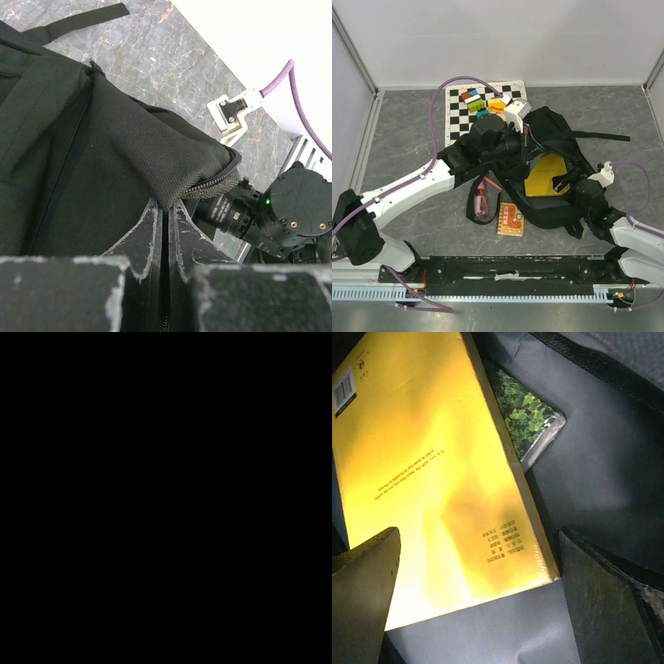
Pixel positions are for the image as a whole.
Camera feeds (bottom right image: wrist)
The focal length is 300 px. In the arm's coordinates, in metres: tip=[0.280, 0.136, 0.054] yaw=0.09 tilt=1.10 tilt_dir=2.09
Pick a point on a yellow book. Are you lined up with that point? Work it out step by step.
Yellow book: at (424, 463)
Where the gripper would land if lowered straight down: (478, 532)
Error right in the image ≈ -0.029 m
Error up in the image ≈ 0.037 m
Image right, in the arm's axes = (cos(yaw), sin(yaw)) = (cos(0.09), sin(0.09)) = (0.996, 0.090)
Image up, in the arm's axes = (-sin(yaw), cos(yaw)) = (-0.090, 0.996)
Move = error right × image right + error up × image up = -0.029 × (0.996, 0.090) + 0.037 × (-0.090, 0.996) = (-0.032, 0.034) m
Goal = tip + move = (0.280, 0.136) + (-0.032, 0.034) = (0.248, 0.170) m
Length of the move = √((-0.032)² + 0.034²) = 0.047 m
Lined up (within 0.02 m)? 0.047 ≥ 0.02, so no
